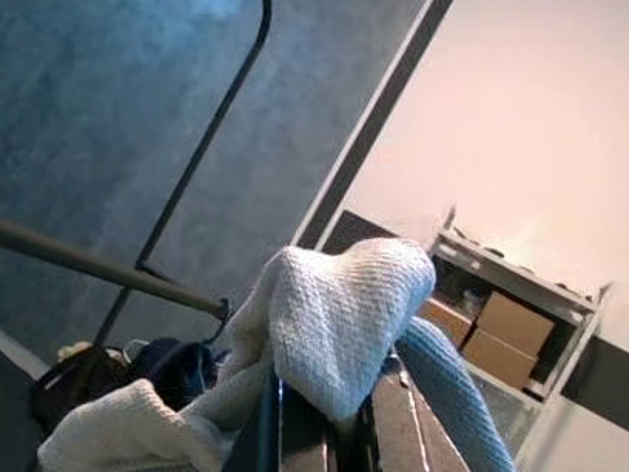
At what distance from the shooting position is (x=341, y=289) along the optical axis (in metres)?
0.087

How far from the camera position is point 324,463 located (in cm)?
7.1

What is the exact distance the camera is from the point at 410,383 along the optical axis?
85 millimetres

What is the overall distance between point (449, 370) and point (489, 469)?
18 mm

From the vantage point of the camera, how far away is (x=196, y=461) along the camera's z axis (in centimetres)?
10.0

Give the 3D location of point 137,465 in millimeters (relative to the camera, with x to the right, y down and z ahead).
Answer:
(-32, 42, 112)

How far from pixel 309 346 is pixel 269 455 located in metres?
0.015

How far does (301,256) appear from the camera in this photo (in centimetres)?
9.3

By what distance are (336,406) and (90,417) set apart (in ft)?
0.202

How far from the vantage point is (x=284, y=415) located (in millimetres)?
77

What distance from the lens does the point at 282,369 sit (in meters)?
0.081

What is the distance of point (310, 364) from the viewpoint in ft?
0.259

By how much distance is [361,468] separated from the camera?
0.077m

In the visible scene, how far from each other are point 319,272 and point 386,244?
0.044ft

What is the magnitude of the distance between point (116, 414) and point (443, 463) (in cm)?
6.5

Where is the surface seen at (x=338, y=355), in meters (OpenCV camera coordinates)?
(0.003, 0.015, 0.081)

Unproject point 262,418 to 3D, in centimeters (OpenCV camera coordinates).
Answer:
(-0.7, 2.3, 7.8)

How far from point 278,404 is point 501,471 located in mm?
49
